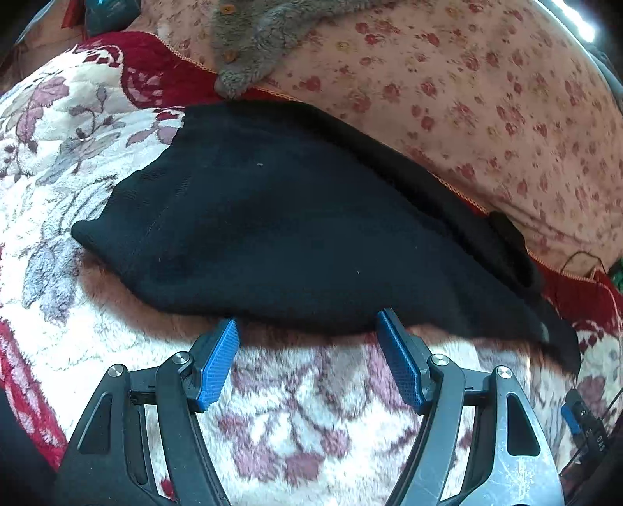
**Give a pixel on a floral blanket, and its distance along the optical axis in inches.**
(311,420), 3.9in

